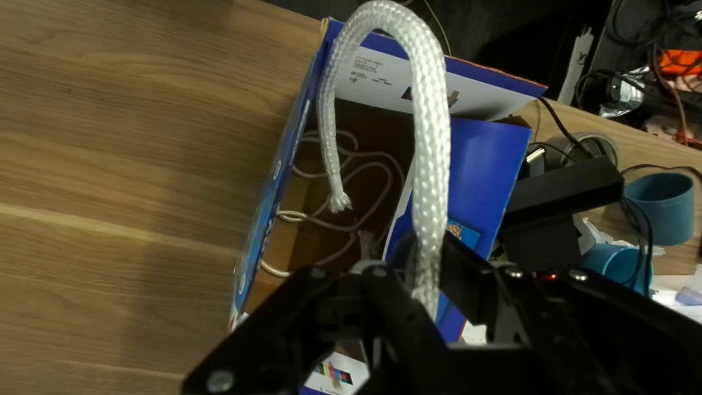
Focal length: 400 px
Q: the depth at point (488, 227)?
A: Approximately 30 centimetres
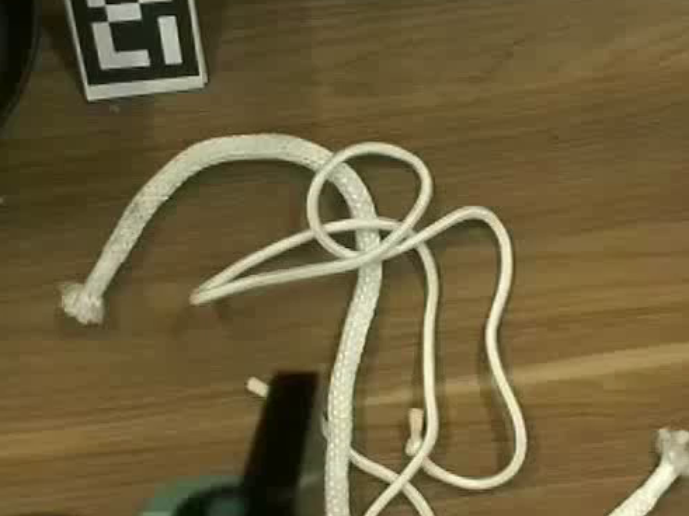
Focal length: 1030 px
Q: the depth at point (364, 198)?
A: Approximately 58 centimetres
